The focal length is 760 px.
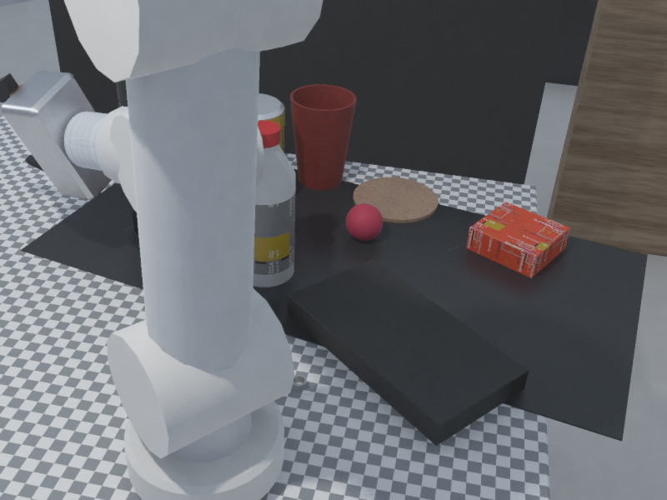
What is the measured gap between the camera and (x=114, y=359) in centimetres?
50.1

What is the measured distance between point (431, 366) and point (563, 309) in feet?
0.598

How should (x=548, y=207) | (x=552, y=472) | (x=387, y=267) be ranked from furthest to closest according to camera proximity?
1. (x=548, y=207)
2. (x=552, y=472)
3. (x=387, y=267)

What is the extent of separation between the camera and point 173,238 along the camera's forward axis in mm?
407

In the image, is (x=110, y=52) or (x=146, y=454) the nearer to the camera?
(x=110, y=52)

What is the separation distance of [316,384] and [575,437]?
0.949 m

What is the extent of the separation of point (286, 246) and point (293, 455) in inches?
8.72

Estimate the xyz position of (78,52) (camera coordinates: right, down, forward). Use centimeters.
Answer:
(-41.5, -32.3, 123.3)

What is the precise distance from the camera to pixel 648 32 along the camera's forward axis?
1.659 metres

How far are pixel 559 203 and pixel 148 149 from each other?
1.686 meters

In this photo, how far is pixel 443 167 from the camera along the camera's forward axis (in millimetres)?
1216

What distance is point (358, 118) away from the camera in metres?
1.199

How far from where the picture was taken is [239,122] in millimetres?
378

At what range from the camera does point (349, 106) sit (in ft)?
2.775

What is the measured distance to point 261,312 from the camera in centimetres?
50.1

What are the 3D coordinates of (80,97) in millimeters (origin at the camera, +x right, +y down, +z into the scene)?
(-223, -134, 667)

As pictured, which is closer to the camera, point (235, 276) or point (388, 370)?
point (235, 276)
